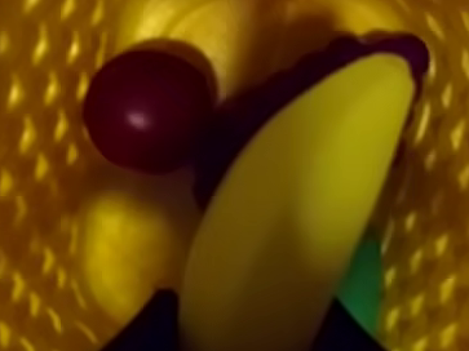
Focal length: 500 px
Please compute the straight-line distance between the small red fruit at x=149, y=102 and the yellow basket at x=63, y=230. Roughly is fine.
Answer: Around 6 centimetres.
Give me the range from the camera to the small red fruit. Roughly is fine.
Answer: 16 centimetres from the camera.
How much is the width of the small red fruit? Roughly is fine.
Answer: Best guess: 4 centimetres.
